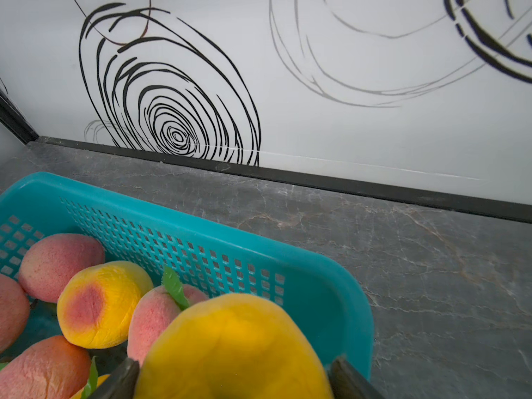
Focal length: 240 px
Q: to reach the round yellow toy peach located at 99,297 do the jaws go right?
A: No.
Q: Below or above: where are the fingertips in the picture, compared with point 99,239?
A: Below.
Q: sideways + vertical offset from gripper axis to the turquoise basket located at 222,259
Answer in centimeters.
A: left by 1.1; down by 2.5
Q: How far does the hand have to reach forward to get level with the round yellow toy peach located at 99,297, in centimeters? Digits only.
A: 8.1
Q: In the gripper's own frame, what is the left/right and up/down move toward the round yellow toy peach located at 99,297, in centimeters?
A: left by 11.3; down by 5.9
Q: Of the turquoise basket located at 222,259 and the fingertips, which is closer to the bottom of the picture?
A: The fingertips.
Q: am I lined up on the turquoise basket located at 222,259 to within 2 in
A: Yes.
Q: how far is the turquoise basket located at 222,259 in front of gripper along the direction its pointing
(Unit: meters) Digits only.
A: 0.085
